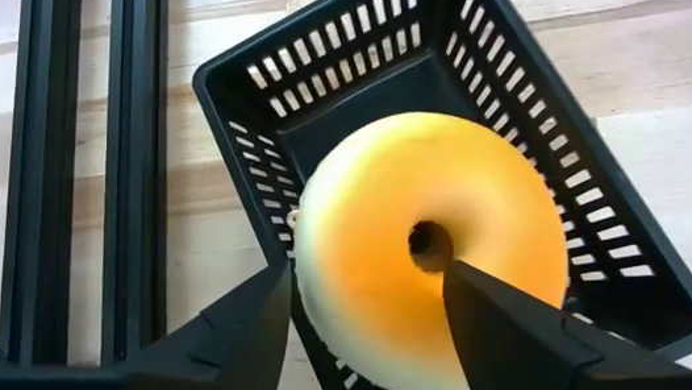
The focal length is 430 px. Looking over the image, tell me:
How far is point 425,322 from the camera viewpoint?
0.110m

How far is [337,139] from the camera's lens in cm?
19.4

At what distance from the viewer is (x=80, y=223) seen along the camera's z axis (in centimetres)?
21.1

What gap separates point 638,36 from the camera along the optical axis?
186 mm

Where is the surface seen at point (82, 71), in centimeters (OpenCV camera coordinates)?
(-14.5, -6.7, 22.8)

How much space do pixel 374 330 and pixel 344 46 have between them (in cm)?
11.1

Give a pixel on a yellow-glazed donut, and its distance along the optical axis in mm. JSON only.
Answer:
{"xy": [366, 224], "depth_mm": 113}

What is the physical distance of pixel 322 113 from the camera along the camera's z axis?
196 mm

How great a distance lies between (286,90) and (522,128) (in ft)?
0.308

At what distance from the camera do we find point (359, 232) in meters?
0.113

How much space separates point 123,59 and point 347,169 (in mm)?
151

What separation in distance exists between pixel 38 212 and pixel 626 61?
0.892ft

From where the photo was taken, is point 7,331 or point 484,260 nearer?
point 484,260

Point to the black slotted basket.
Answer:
[500,40]

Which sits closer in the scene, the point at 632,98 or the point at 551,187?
the point at 551,187

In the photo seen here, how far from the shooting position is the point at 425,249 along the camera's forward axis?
0.408ft

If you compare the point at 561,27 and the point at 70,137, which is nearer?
the point at 561,27

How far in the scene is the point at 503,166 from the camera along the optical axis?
0.393ft

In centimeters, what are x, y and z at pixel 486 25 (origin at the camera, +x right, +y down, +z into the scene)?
(4.9, -6.0, 15.2)
